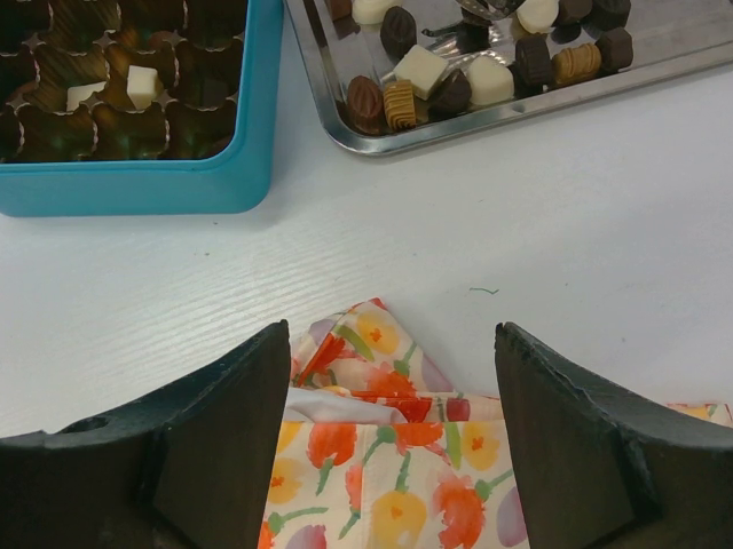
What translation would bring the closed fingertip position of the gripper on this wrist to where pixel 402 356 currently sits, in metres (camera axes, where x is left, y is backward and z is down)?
(-0.012, -0.118, 0.027)

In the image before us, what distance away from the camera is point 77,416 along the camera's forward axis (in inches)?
11.43

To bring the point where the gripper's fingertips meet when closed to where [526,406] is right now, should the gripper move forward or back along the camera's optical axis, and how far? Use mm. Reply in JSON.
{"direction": "back", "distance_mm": 38}

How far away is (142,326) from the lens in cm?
30.3

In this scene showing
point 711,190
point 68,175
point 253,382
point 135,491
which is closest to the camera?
point 135,491

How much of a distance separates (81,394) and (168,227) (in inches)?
4.33

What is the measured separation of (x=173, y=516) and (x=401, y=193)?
0.26 m

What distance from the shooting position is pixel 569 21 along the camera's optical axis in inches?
13.13

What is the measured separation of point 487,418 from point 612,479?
0.20 metres

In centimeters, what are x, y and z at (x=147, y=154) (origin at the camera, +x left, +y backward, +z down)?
(13.3, -31.0, -7.3)

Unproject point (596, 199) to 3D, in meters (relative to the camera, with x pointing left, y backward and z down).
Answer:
(-0.145, -0.304, -0.047)

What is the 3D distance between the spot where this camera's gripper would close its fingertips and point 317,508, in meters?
0.14

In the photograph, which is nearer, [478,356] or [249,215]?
[478,356]

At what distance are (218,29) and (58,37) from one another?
10.2 cm

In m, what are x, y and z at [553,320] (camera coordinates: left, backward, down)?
(-0.110, -0.284, 0.027)

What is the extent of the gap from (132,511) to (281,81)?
1.080 ft

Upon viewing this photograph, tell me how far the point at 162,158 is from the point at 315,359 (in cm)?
14.7

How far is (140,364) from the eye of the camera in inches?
11.65

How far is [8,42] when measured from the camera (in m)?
0.34

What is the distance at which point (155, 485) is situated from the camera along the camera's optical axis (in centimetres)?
6.8

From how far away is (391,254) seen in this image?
0.30 metres

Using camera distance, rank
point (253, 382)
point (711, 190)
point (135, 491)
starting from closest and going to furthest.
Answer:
point (135, 491)
point (253, 382)
point (711, 190)

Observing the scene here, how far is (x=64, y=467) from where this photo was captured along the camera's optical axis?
0.05 m

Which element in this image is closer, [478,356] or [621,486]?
[621,486]

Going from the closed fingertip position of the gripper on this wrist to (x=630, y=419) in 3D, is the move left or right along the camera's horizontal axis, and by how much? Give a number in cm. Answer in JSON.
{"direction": "right", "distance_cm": 3.4}

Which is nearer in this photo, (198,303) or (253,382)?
(253,382)

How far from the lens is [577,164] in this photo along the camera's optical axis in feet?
1.02
